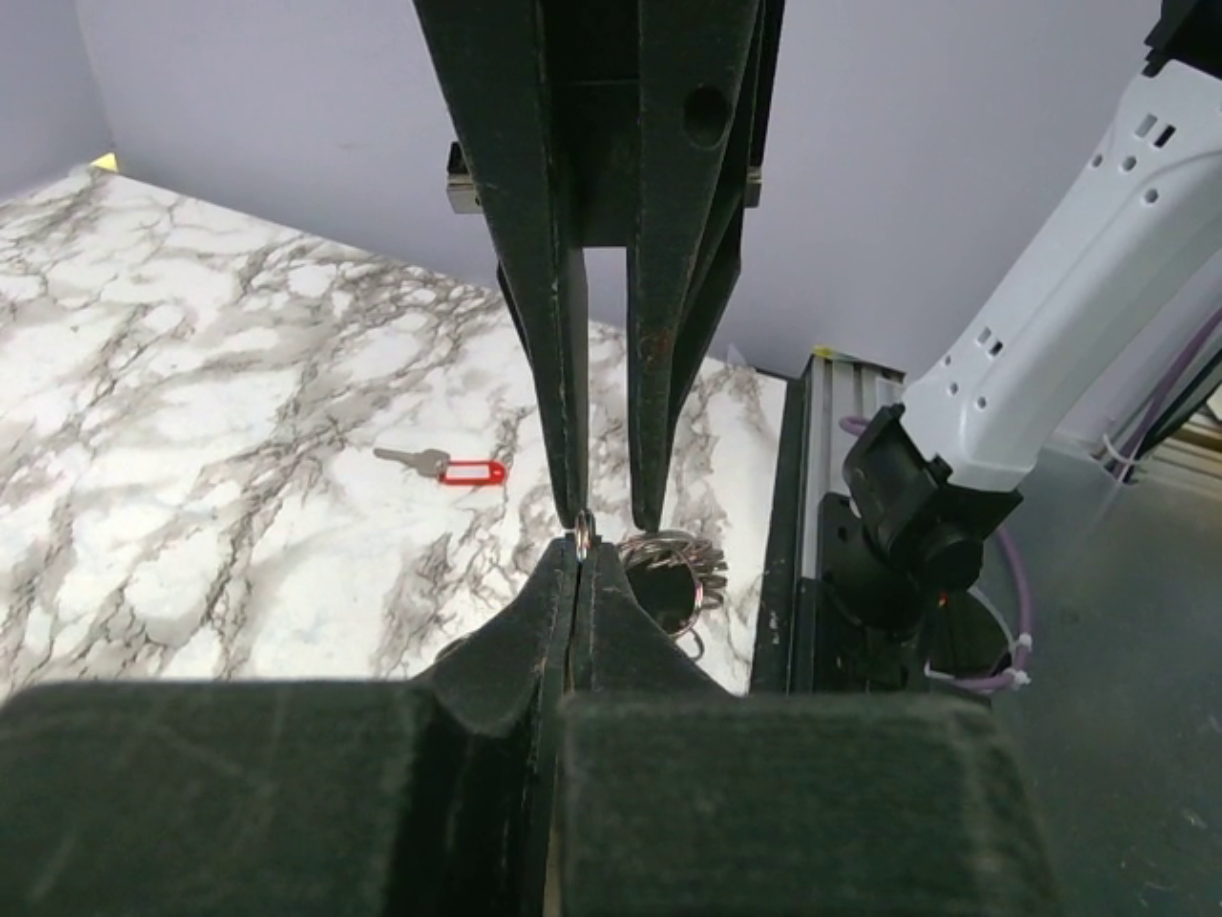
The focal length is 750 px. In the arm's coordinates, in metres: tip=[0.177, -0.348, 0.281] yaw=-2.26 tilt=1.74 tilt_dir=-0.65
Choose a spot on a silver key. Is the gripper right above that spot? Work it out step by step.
Silver key: pixel (426, 463)
Going straight down, the gripper lands: below the image
Gap right in the image ≈ -0.083 m
Gap up in the image ≈ 0.299 m
Image right, in the arm's axes = (cos(yaw), sin(yaw)) = (cos(-2.26), sin(-2.26)) = (-0.636, -0.772)
Image up, in the arm's axes = (-sin(yaw), cos(yaw)) = (0.772, -0.636)
Move = gap right × image right + gap up × image up = -0.083 × (-0.636, -0.772) + 0.299 × (0.772, -0.636) = (0.284, -0.126) m
New position = tip + move = (0.177, -0.348) + (0.284, -0.126) = (0.461, -0.474) m
Length of the move = √(0.284² + (-0.126)²) = 0.311 m
Lined up (within 0.02 m)? 0.311 ≥ 0.02, so no
